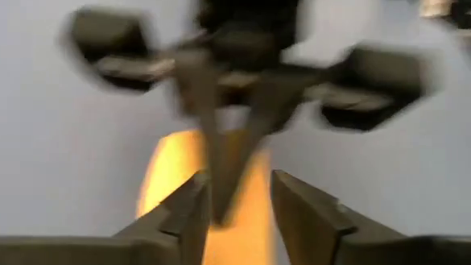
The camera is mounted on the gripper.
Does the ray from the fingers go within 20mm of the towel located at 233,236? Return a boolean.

false

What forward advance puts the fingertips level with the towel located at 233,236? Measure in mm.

about 8mm

